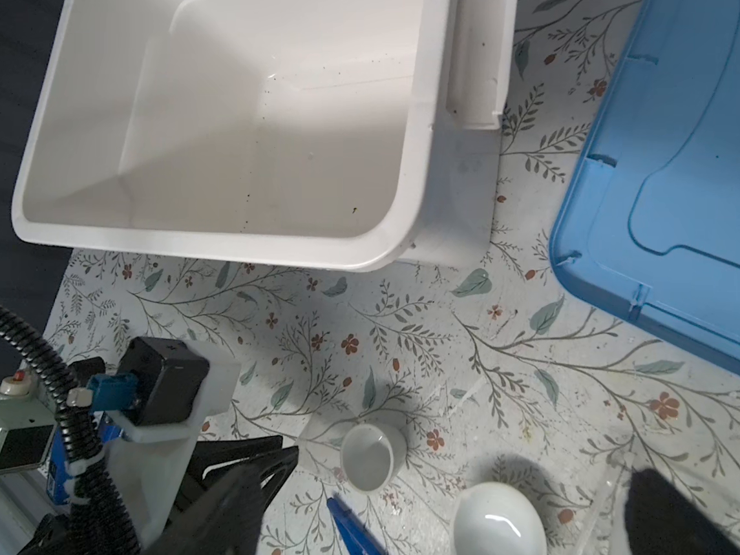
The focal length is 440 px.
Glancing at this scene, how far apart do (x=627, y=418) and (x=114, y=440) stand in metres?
0.291

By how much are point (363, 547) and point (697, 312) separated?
0.287 metres

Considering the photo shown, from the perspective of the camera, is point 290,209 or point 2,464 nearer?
point 290,209

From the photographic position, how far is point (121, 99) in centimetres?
38.8

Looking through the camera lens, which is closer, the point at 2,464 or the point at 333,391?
the point at 333,391

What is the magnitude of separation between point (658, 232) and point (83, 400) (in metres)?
0.328

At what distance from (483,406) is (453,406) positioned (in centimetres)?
2.4

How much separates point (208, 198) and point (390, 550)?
335 millimetres

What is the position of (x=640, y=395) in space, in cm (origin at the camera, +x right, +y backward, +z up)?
(17.6, -26.1, -7.2)

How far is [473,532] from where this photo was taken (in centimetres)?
29.8

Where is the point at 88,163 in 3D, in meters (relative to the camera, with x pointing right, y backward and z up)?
(-0.213, -0.377, 0.086)

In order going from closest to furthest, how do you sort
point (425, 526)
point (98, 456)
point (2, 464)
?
point (98, 456), point (425, 526), point (2, 464)

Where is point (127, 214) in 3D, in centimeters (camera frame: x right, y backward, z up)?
(-19.5, -39.8, 5.1)

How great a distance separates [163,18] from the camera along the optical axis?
0.403m

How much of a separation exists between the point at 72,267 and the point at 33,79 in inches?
8.81

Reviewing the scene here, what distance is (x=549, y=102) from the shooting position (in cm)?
31.6

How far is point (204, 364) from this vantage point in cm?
23.9

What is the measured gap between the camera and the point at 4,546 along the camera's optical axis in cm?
61.8

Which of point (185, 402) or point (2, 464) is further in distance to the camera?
point (2, 464)

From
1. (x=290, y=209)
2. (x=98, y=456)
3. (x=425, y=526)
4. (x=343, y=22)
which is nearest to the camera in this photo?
(x=98, y=456)

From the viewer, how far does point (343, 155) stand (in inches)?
16.56

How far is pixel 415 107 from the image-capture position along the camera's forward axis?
0.181m

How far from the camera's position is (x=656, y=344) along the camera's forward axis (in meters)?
0.259
